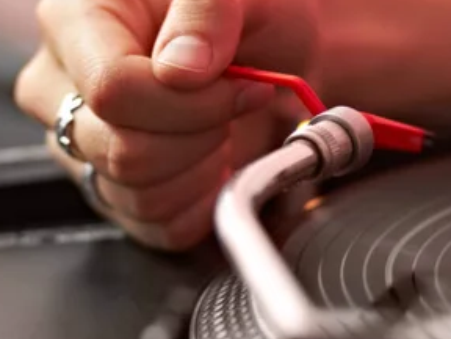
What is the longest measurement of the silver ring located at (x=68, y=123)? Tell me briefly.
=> It's about 2.0 cm long.
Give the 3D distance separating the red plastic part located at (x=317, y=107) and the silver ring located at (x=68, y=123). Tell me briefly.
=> Best guess: 8.4 cm.
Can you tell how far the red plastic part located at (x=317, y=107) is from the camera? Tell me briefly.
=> It's roughly 60.2 cm from the lens.
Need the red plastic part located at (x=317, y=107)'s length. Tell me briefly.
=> Roughly 6.2 cm at its longest.
